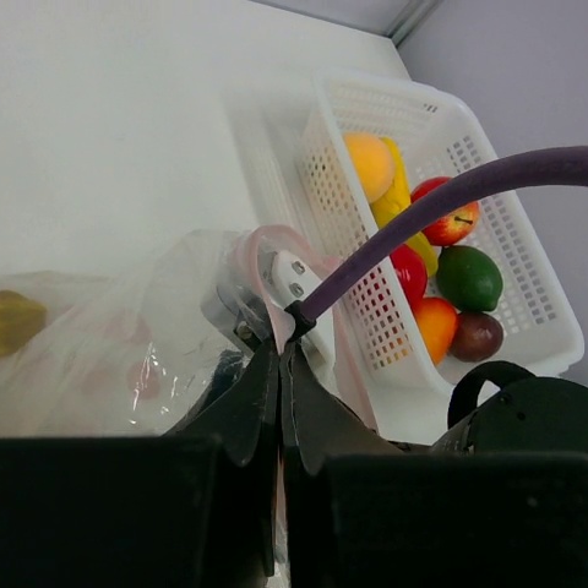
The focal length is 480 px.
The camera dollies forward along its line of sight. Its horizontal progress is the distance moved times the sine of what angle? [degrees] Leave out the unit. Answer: 41
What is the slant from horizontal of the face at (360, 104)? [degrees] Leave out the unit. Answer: 76
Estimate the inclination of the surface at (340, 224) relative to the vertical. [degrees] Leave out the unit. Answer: 17
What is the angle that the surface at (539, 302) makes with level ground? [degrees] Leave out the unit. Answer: 78
